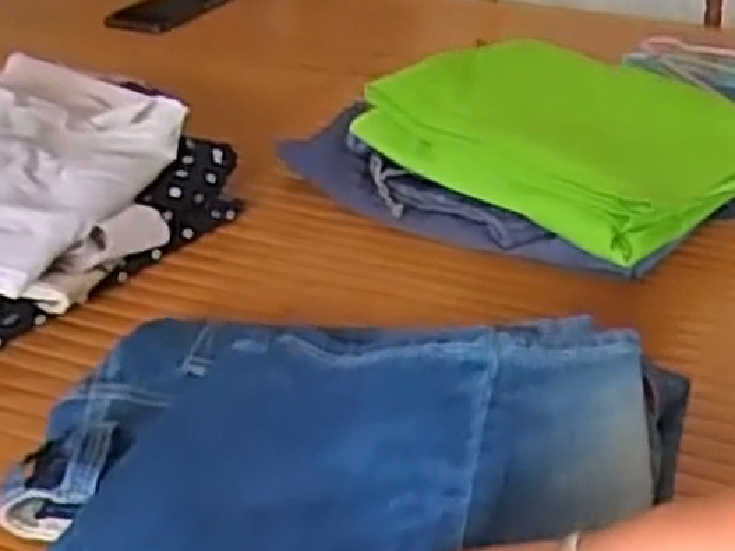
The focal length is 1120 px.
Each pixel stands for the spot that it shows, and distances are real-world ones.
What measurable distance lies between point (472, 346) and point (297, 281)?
21.1 cm

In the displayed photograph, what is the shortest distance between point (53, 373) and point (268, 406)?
0.521 ft

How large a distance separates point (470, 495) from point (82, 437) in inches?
7.95

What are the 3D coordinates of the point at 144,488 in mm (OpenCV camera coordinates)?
(-102, 101, 561)

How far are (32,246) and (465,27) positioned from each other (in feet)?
1.995

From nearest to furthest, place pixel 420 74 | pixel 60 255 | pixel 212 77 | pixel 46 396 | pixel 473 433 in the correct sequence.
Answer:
1. pixel 473 433
2. pixel 46 396
3. pixel 60 255
4. pixel 420 74
5. pixel 212 77

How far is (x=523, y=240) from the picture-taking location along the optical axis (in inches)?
29.39

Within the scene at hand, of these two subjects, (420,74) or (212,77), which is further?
(212,77)

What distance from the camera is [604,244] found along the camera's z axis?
2.290 ft

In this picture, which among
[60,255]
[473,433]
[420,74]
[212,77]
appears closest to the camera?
[473,433]

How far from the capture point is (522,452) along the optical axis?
0.523 meters

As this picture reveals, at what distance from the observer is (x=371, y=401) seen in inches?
23.07

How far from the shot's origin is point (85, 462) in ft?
1.840

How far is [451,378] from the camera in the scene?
1.913 ft

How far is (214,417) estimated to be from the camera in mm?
597

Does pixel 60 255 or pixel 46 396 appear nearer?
pixel 46 396

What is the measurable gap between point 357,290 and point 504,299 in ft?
0.320

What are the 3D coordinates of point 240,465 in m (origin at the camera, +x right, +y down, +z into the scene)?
(-0.059, 0.092, 0.566)

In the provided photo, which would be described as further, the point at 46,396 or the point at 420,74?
the point at 420,74

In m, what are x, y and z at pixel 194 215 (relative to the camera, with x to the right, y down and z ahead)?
(-0.117, -0.042, 0.821)

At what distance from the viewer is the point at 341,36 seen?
3.962 ft

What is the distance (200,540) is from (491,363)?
16.6 centimetres

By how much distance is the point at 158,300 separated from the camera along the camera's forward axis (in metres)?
0.756
